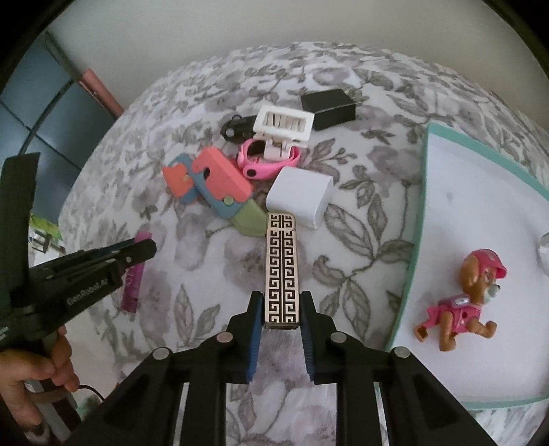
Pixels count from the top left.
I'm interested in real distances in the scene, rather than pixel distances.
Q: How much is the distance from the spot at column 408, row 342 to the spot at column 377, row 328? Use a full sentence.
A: A string stretched from the spot at column 408, row 342 to the spot at column 377, row 328 would measure 27 millimeters.
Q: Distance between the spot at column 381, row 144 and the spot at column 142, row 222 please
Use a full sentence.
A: A string stretched from the spot at column 381, row 144 to the spot at column 142, row 222 would measure 296 millimeters.
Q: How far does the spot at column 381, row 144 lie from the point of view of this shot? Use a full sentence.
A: The depth of the spot at column 381, row 144 is 180 millimeters.
